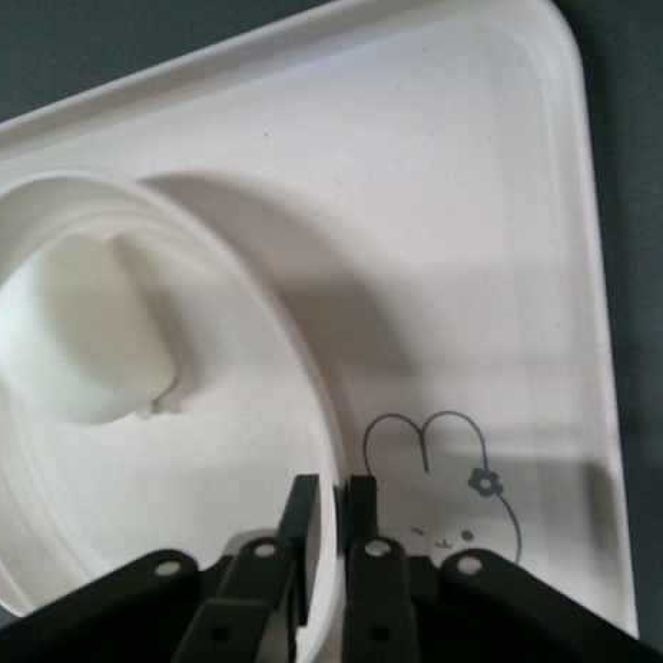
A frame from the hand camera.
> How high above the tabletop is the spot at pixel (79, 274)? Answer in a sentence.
It's 3.3 cm up.
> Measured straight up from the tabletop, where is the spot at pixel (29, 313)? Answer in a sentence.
It's 4.9 cm up.
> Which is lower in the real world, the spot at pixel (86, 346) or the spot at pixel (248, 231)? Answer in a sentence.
The spot at pixel (248, 231) is lower.
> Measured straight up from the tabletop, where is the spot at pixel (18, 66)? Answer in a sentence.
It's 0.0 cm up.
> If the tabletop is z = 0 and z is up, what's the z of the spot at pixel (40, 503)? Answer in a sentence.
It's 2.0 cm up.
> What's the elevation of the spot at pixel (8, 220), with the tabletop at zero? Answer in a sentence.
It's 2.7 cm up.
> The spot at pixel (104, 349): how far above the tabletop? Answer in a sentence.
It's 3.8 cm up.
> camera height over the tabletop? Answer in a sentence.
The camera is at 16.7 cm.
